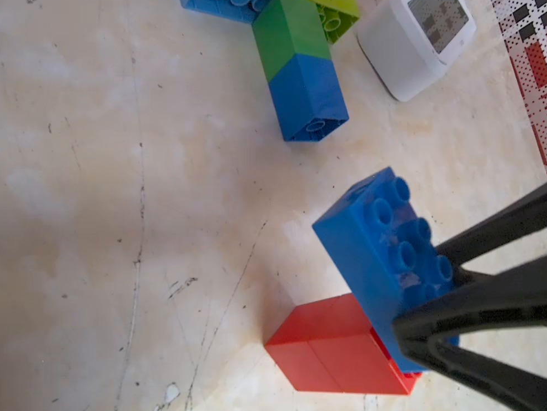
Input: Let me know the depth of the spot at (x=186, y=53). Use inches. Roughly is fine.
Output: Somewhere near 9 inches.
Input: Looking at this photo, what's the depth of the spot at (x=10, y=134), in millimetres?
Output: Estimated at 165 millimetres.
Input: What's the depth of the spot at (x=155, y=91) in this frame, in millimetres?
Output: 208 millimetres, roughly.
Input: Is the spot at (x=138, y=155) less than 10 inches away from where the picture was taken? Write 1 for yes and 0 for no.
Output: 1
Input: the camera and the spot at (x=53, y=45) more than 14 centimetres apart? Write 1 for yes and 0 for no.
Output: 1
